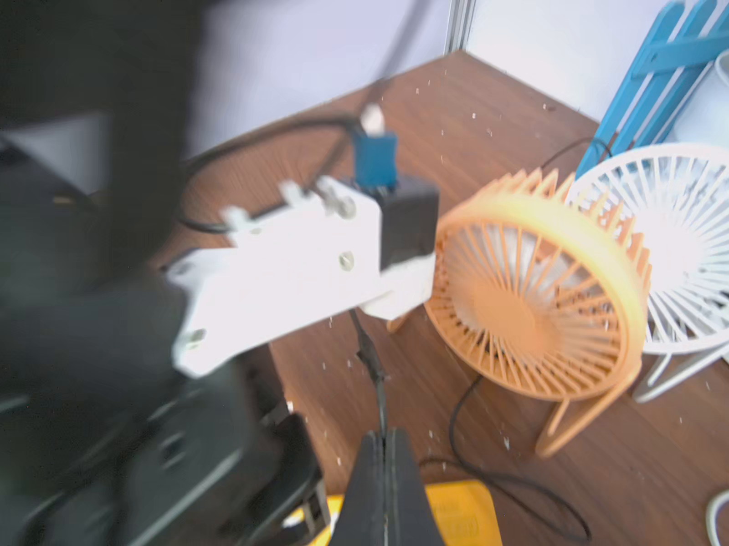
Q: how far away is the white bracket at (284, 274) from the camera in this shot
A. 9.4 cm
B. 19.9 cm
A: A
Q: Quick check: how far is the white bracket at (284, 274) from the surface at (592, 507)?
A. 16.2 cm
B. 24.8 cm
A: B
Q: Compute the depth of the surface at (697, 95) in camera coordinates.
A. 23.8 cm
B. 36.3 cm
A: A
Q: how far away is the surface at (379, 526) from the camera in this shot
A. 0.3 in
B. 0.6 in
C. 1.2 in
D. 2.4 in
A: D
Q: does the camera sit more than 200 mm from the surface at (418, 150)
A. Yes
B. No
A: A
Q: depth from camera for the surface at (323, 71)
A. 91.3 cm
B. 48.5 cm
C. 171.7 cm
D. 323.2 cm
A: B
